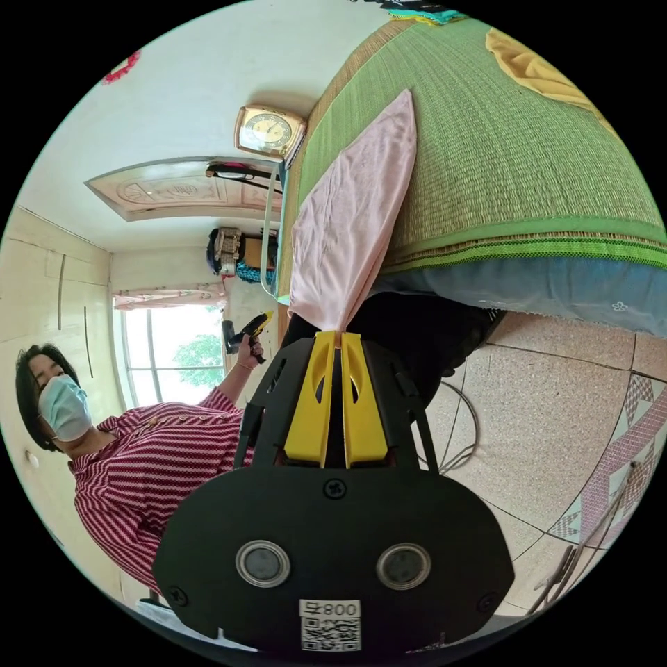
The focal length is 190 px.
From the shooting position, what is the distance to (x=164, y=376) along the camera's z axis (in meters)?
2.674

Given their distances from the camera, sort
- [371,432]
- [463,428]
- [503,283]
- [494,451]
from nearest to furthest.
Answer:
[371,432] → [503,283] → [494,451] → [463,428]

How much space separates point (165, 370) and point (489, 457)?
4.256 m

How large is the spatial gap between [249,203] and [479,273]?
2.337m

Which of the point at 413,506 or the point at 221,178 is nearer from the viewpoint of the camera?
the point at 413,506

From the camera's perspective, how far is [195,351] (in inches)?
113.26

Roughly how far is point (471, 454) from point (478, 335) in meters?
0.542

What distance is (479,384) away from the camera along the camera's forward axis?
61.9 cm

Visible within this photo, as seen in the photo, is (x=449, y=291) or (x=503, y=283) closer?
(x=503, y=283)

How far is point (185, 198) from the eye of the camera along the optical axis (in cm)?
128.6

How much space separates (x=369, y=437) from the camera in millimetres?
65

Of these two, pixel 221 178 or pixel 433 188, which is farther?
pixel 221 178

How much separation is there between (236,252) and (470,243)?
2541mm

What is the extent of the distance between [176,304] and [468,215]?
3.441 meters

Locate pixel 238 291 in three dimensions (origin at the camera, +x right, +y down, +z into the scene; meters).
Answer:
(-1.588, -0.772, 2.891)

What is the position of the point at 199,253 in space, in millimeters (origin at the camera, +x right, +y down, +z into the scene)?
(-2165, -1339, 2458)

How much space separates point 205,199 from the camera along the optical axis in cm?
141.9

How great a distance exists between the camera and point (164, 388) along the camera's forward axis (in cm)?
269.5

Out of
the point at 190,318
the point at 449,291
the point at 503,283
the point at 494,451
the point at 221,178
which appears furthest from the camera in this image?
the point at 190,318

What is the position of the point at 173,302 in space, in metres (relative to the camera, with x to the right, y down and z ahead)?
(-2.499, -0.557, 2.344)

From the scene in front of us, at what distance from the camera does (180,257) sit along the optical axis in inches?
91.46

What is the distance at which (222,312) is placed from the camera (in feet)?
9.334

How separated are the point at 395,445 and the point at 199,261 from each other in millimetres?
3487
